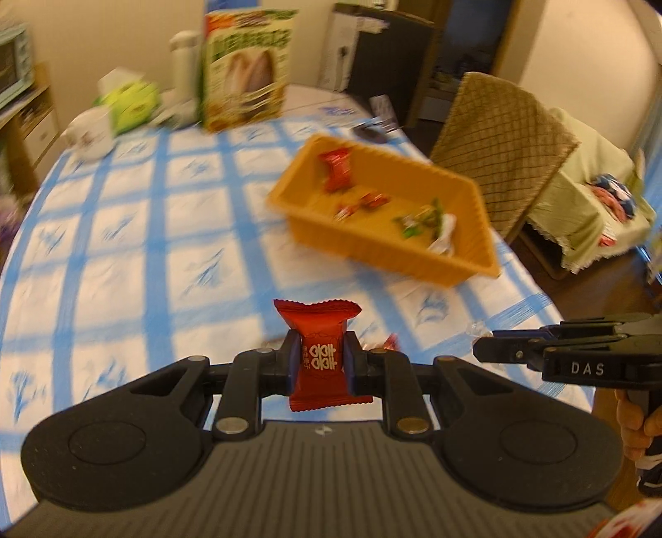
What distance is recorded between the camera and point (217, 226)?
0.38 meters

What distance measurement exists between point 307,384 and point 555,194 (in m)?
2.03

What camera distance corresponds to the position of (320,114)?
64.4 cm

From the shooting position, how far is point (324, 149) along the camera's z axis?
0.46 m

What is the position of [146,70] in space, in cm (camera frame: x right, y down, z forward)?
(-71.6, -77.6, 92.2)

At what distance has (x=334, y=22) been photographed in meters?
0.97

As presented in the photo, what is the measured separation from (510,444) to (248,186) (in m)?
0.45

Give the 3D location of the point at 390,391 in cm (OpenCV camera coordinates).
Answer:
(1.8, 3.4, 7.5)

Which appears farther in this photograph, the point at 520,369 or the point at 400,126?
the point at 400,126

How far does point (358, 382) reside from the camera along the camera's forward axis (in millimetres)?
95

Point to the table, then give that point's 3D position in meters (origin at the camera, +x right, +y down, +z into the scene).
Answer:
(124, 248), at (-0.246, -0.016, 0.328)

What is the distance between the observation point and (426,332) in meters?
0.32

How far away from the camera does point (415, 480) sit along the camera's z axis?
4.3cm

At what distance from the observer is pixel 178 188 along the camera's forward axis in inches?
16.51

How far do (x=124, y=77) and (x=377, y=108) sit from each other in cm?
56.3

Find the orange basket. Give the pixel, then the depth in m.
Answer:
(364,248), 0.350 m

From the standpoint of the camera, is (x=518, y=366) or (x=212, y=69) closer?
(x=518, y=366)

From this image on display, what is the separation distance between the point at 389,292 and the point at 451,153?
0.81 metres
